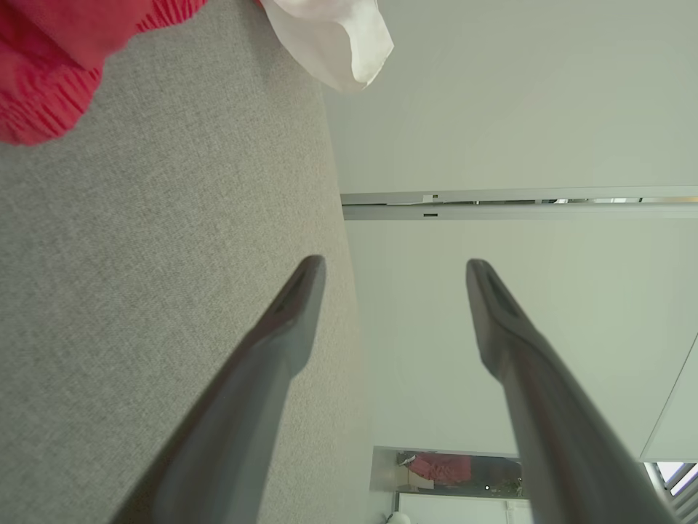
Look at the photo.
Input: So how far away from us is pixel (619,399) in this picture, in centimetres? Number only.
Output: 104.7
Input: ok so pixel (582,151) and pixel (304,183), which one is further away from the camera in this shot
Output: pixel (582,151)
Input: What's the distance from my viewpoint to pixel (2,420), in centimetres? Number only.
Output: 12.6
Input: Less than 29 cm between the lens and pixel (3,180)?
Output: Yes.
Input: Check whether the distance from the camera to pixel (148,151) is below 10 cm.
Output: No.
